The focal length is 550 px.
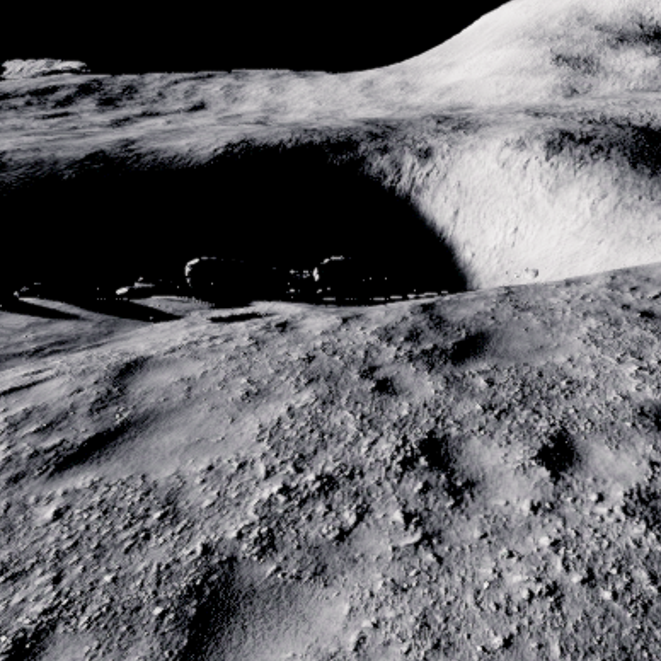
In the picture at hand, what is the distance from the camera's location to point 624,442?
439 cm

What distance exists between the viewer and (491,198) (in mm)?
77406

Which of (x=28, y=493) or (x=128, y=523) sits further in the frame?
(x=28, y=493)

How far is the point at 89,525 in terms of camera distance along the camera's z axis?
414 centimetres

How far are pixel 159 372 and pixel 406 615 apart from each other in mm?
4464

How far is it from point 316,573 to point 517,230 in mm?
73977

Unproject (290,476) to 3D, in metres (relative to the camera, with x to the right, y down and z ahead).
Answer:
(-0.32, 1.22, 4.45)

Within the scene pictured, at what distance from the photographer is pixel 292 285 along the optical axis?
37.7 feet

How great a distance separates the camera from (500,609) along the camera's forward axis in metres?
2.97

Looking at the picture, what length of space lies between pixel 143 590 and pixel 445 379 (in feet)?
11.8

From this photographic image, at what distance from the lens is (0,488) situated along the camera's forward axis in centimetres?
472

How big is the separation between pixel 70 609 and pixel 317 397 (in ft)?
9.56

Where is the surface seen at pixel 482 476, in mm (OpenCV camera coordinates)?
(1234, 1178, 4165)

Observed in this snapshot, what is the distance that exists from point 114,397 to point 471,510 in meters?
4.05

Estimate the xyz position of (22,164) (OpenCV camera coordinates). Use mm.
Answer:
(-42379, -22275, 86871)

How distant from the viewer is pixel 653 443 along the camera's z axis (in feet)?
14.2

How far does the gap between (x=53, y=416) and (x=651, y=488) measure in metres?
5.60

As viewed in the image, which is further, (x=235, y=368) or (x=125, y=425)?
(x=235, y=368)

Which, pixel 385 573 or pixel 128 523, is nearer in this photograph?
pixel 385 573

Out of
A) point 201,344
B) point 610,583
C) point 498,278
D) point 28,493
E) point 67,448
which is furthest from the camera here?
point 498,278

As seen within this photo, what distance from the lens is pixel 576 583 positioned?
10.1 ft

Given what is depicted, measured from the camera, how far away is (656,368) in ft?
18.4

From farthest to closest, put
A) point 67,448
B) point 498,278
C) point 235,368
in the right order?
point 498,278
point 235,368
point 67,448
